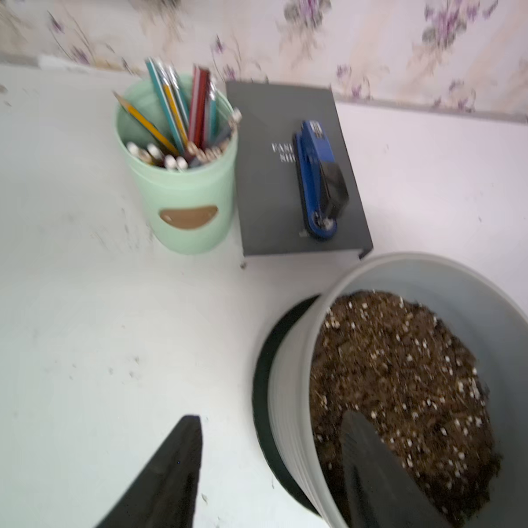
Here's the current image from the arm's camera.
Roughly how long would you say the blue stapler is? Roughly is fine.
149 millimetres
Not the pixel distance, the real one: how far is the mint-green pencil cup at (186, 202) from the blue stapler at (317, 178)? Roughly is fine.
164 millimetres
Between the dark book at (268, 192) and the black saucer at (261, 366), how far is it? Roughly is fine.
202 millimetres
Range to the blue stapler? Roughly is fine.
361 millimetres
